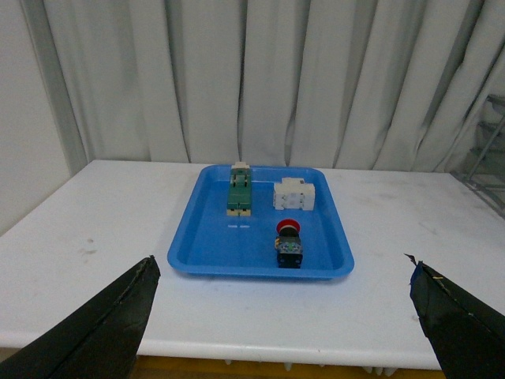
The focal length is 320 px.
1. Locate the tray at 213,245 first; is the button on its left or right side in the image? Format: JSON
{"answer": "right"}
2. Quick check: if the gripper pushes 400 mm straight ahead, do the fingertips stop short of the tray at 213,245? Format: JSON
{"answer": false}
